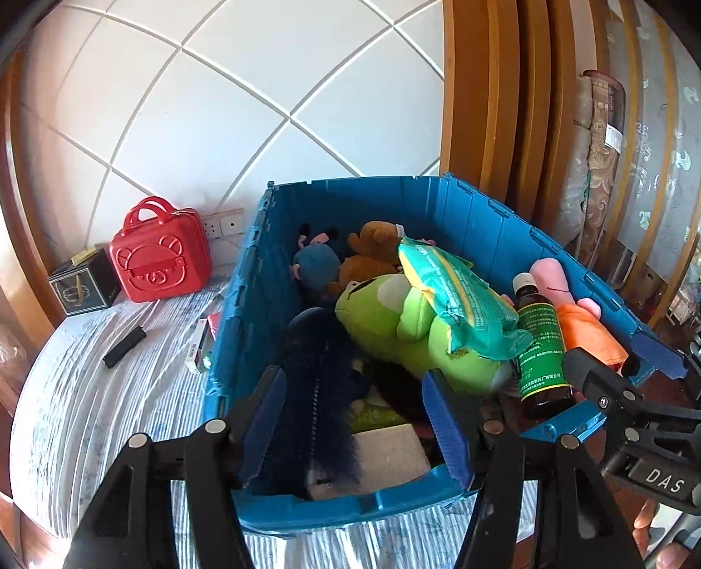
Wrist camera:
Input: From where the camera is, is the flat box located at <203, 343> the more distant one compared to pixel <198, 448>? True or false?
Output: True
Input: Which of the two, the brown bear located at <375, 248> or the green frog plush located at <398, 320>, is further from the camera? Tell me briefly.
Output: The brown bear, it's more distant.
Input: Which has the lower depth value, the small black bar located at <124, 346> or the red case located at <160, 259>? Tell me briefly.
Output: The nearer one is the small black bar.
